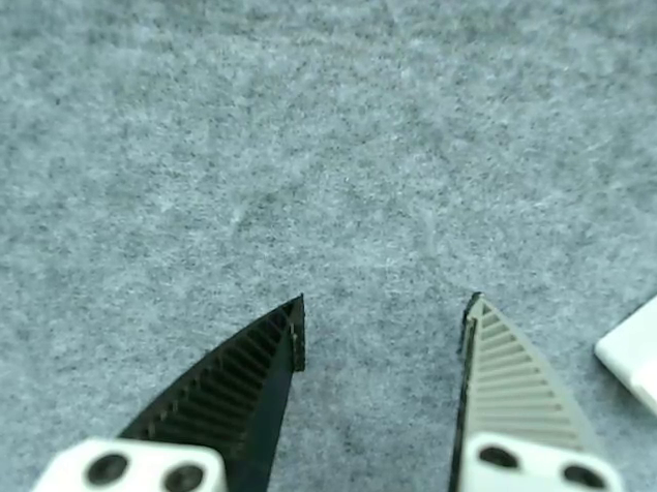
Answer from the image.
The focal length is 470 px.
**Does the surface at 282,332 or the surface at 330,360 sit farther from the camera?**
The surface at 330,360.

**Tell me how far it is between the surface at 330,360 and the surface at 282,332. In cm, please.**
3.3 cm.

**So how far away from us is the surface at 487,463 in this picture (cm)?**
7.4 cm.

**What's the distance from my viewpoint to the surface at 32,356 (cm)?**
14.2 cm.

